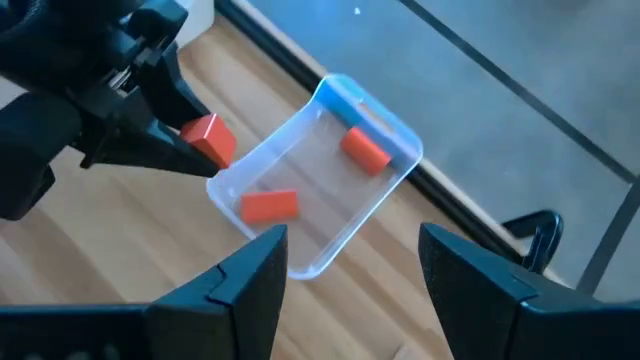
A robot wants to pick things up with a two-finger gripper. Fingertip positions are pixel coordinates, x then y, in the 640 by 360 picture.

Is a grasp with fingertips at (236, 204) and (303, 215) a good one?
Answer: Yes

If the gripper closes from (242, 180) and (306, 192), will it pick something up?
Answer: No

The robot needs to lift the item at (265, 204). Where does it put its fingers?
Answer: [[267, 188], [271, 232]]

